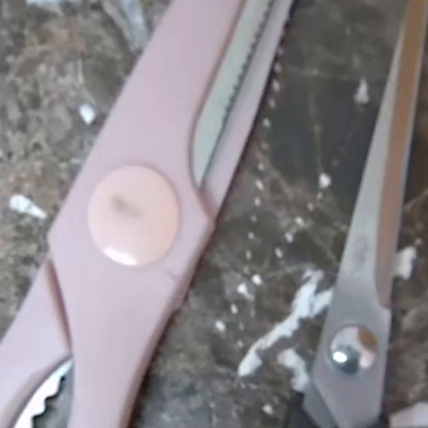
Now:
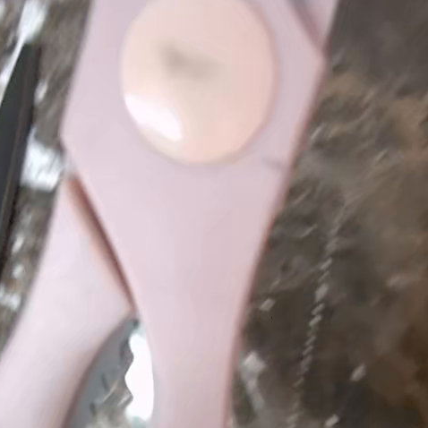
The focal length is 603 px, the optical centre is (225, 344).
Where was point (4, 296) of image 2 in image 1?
out of view
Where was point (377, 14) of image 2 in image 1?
out of view
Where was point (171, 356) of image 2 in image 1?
moved
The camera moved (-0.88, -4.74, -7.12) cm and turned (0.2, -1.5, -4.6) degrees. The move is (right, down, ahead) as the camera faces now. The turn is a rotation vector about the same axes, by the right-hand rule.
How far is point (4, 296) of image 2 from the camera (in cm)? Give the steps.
Match in image 1: out of view, so can't triangulate
Depth: about 19.7 cm
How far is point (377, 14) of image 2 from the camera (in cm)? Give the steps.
Match in image 1: out of view, so can't triangulate
Depth: about 17.4 cm
